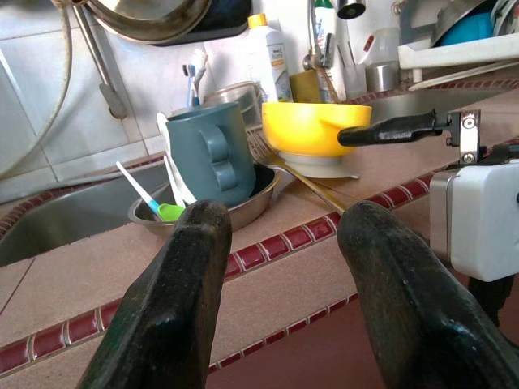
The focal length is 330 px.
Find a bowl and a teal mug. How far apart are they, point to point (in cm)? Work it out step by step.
Bowl: pixel (300, 129), depth ≈ 28.9 cm
Teal mug: pixel (209, 145), depth ≈ 25.4 cm
Gap in the image plane ≈ 7.7 cm
Depth gap = 28.9 - 25.4 = 3.5 cm
Distance = sqrt(gap in the image plane^2 + depth gap^2) = sqrt(7.7^2 + 3.5^2) = 8.5 cm
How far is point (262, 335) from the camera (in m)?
0.257
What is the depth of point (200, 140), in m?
0.277
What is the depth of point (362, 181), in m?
0.312
